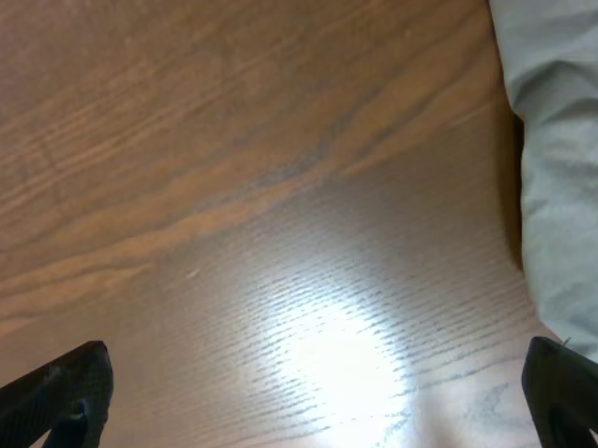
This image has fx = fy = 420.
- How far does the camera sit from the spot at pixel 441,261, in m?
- About 0.268 metres from the camera.
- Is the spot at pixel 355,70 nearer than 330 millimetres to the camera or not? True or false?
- true
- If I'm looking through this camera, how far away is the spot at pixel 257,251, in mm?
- 282 millimetres, roughly.
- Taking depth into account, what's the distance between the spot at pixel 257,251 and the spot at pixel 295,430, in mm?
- 143 millimetres
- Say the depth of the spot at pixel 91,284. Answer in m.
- Close to 0.305 metres.
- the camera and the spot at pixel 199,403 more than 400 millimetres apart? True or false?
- false
